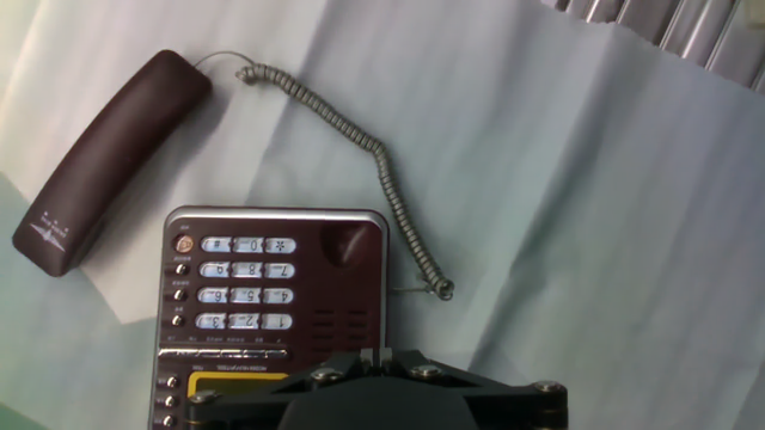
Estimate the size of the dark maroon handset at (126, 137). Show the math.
Real span: about 18.4 cm
Edges: (32, 259), (186, 61)
Apparent span = sqrt((186 - 32)^2 + (259 - 61)^2) = 251 px
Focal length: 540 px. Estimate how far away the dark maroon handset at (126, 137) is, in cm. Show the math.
Depth = focal length * real span / apparent span = 540 * 18.4 / 251 = 39.6 cm
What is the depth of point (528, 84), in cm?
41.3
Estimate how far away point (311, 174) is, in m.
0.418
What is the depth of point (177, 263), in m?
0.389
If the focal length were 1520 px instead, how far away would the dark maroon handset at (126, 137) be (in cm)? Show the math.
Depth = focal length * real span / apparent span = 1520 * 18.4 / 251 = 111.4 cm
